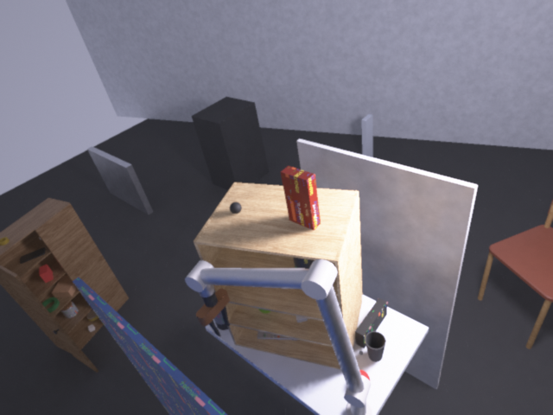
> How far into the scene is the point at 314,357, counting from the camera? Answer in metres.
The point at 314,357 is at a depth of 1.42 m.
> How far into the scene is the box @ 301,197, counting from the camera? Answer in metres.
The box @ 301,197 is at a depth of 1.08 m.
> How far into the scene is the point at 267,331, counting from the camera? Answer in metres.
The point at 267,331 is at a depth of 1.38 m.
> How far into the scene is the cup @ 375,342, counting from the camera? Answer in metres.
The cup @ 375,342 is at a depth of 1.39 m.
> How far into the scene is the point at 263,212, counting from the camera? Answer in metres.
The point at 263,212 is at a depth of 1.24 m.
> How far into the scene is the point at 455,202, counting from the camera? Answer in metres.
The point at 455,202 is at a depth of 1.35 m.
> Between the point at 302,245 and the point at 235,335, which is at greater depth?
For the point at 302,245 versus the point at 235,335, the deeper object is the point at 235,335.
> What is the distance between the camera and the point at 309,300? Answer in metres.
Seen from the camera, the point at 309,300 lies at a depth of 1.28 m.
